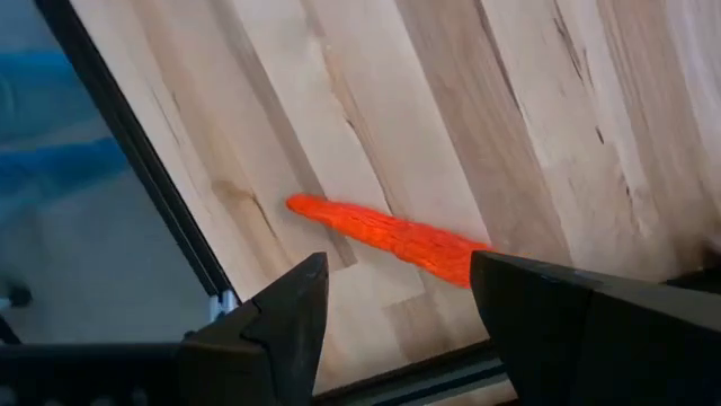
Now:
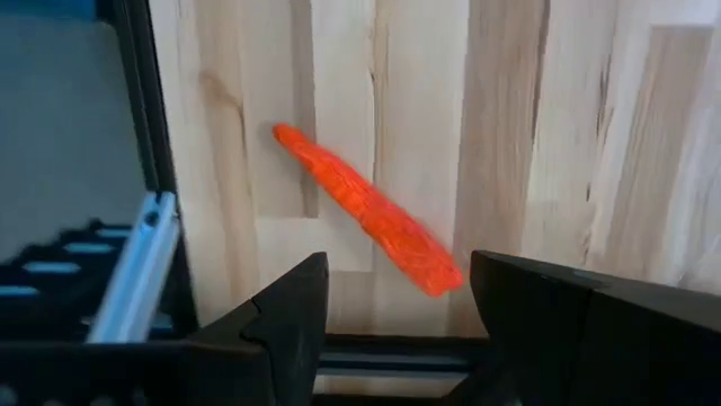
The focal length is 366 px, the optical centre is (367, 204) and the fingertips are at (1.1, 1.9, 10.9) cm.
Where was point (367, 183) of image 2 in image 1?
[385, 215]
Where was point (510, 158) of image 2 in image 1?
[506, 136]
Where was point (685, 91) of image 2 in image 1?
out of view
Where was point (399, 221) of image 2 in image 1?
[428, 238]
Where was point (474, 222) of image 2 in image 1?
[501, 209]
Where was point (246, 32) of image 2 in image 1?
[232, 133]
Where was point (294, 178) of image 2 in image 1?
[323, 238]
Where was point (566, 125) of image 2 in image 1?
[544, 83]
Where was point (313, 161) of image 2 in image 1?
[330, 217]
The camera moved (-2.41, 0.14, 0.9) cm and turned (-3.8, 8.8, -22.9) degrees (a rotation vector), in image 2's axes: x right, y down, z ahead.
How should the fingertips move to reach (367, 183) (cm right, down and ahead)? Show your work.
Match in image 1: (385, 215)
Lens distortion: small
Corrected for the turn = (385, 215) rotated by (3.8, -8.8, 22.9) degrees = (329, 186)
Disparity in x = 329 - 367 = -38 px
Pixels from centre = 329 - 367 = -38 px
Depth = (focal length * move right - pixels from centre * move ahead) / disparity = (366 * (-2.41) - (-38) * 0.9) / (-38) = (-882.06 - (-34.2)) / (-38) = -847.86 / (-38) = 22.3 cm
Right of the camera = (x - centre x) * depth / focal length = (367 - 367) * 22.3 / 366 = 0.0 cm
Down from the camera = (y - centre y) * depth / focal length = (183 - 204) * 22.3 / 366 = -1.3 cm
Offset = (right, down, depth) - fingertips = (0.0, -1.3, 22.3) - (1.1, 1.9, 10.9) = (-1.1, -3.2, 11.4) cm
Between the fingers? no
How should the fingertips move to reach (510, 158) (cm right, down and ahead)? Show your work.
Match in image 1: (506, 136)
Lens distortion: small
Corrected for the turn = (506, 136) rotated by (3.8, -8.8, 22.9) degrees = (466, 162)
Disparity in x = 466 - 510 = -44 px
Pixels from centre = 466 - 367 = 99 px
Depth = (focal length * move right - pixels from centre * move ahead) / disparity = (366 * (-2.41) - 99 * 0.9) / (-44) = (-882.06 - 89.1) / (-44) = -971.16 / (-44) = 22.1 cm
Right of the camera = (x - centre x) * depth / focal length = (510 - 367) * 22.1 / 366 = 8.6 cm
Down from the camera = (y - centre y) * depth / focal length = (158 - 204) * 22.1 / 366 = -2.8 cm
Offset = (right, down, depth) - fingertips = (8.6, -2.8, 22.1) - (1.1, 1.9, 10.9) = (7.5, -4.7, 11.2) cm
Between the fingers? no
